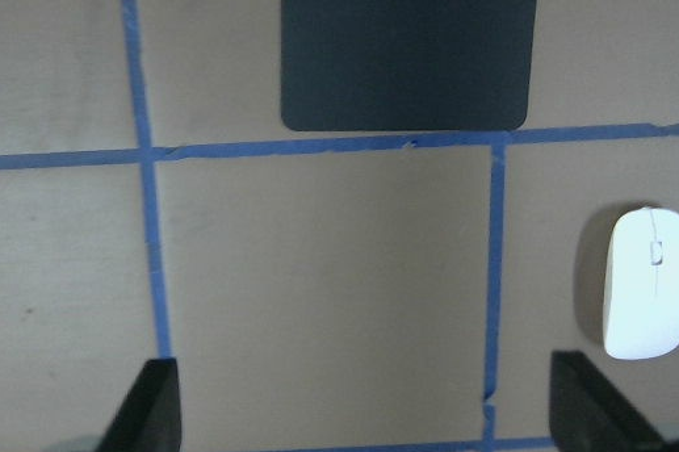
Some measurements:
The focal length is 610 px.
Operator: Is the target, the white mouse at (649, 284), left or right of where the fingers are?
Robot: Right
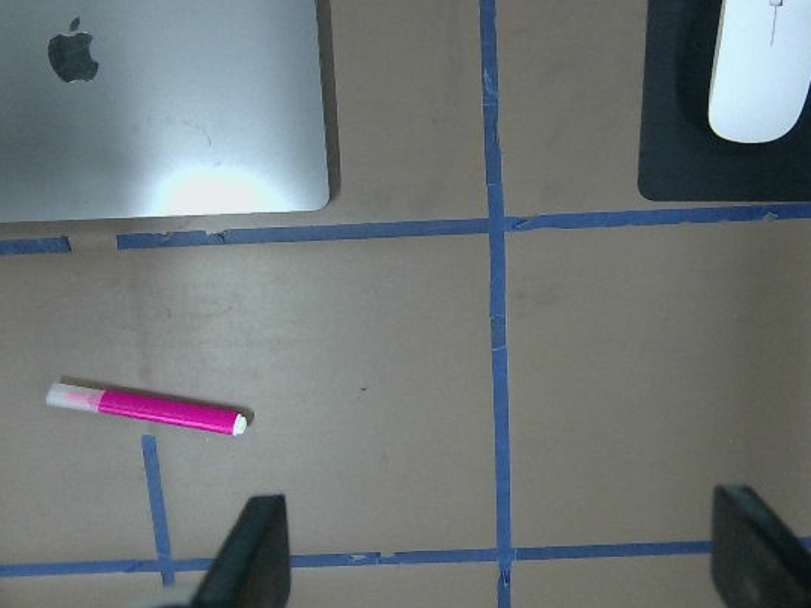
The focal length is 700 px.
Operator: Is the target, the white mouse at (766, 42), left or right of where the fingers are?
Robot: Right
